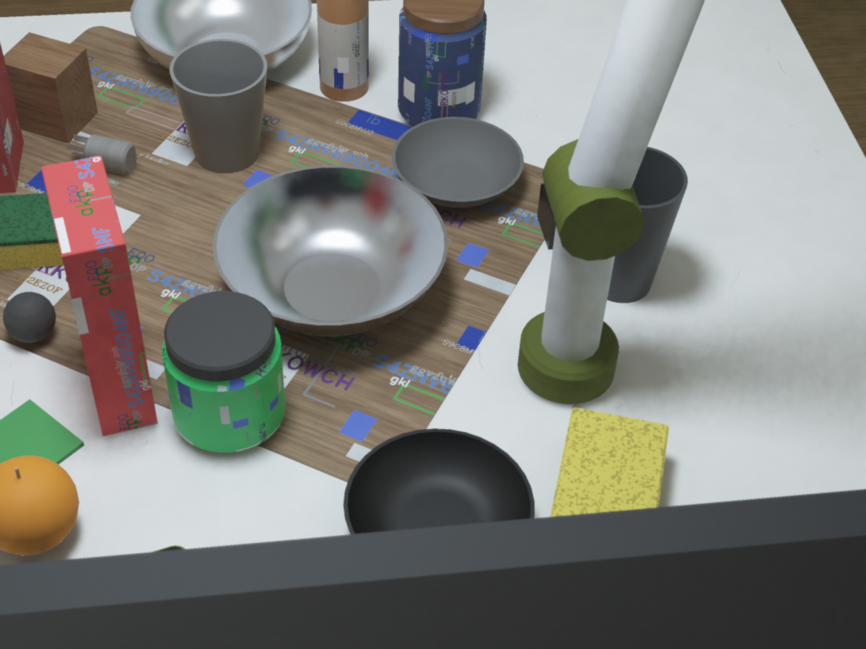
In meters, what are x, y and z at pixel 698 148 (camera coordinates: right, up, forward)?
(0.247, 0.164, 1.266)

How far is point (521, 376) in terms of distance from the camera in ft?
3.461

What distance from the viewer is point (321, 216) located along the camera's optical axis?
1.152 m

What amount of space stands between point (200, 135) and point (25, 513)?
0.415 m

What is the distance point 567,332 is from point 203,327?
266 mm

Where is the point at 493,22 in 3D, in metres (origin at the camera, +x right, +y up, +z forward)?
(0.062, 0.310, 1.397)

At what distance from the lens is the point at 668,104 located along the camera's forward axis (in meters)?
1.310

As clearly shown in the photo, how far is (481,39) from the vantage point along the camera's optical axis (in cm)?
121.1

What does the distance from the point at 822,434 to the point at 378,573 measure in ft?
2.110

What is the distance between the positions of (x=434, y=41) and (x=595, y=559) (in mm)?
785

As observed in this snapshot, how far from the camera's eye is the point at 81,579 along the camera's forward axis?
0.466m

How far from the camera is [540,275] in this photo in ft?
3.746

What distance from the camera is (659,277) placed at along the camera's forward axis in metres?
1.145

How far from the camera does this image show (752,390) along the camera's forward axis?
1.061 m

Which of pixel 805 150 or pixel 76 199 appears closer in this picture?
pixel 76 199

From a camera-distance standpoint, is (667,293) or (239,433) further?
(667,293)

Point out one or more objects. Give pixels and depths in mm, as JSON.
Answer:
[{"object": "charger", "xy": [110, 151], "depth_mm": 1192}, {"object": "bowl", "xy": [457, 161], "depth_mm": 1234}]

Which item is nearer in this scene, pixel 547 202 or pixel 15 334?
pixel 15 334
